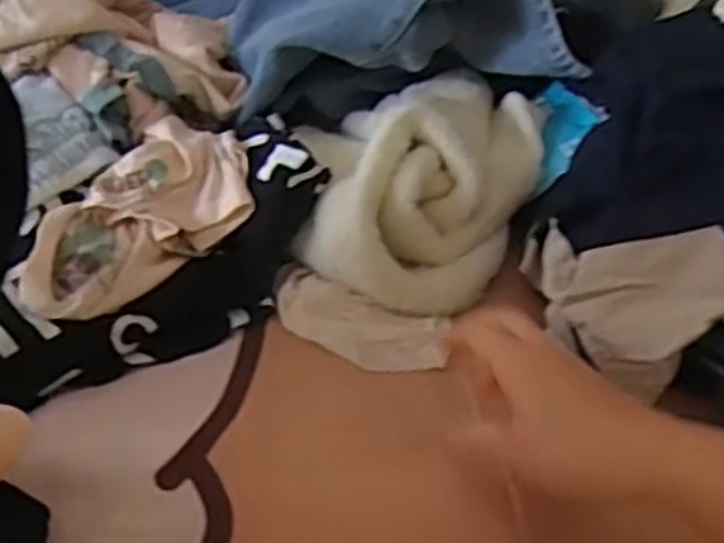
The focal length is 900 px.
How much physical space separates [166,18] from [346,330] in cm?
31.1

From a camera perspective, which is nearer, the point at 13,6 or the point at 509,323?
the point at 509,323

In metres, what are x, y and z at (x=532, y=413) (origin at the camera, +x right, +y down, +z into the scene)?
(0.079, 0.066, 0.414)

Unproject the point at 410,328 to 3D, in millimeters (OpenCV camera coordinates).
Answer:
(32, 37, 583)

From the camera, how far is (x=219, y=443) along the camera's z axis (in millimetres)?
501

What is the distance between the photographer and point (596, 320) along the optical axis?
0.50m

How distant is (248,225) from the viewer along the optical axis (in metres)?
0.60

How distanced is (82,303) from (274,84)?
243mm

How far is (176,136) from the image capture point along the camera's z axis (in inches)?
24.87

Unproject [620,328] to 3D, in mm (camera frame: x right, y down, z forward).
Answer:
(145, 32, 497)

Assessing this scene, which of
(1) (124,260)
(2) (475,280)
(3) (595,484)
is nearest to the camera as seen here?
(3) (595,484)

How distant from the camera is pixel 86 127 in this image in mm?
648

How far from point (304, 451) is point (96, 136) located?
0.29m

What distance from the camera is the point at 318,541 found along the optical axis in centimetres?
45.2

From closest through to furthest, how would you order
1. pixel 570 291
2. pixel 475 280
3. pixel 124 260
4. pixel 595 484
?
pixel 595 484 → pixel 570 291 → pixel 124 260 → pixel 475 280

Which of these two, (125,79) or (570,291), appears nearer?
(570,291)

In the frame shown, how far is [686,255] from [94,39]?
1.501 feet

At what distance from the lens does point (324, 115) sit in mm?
745

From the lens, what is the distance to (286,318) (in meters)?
0.59

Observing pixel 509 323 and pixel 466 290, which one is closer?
pixel 509 323

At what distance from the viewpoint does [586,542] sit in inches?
17.73

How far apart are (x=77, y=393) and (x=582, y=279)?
297 millimetres

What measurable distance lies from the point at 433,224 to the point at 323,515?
0.23 meters
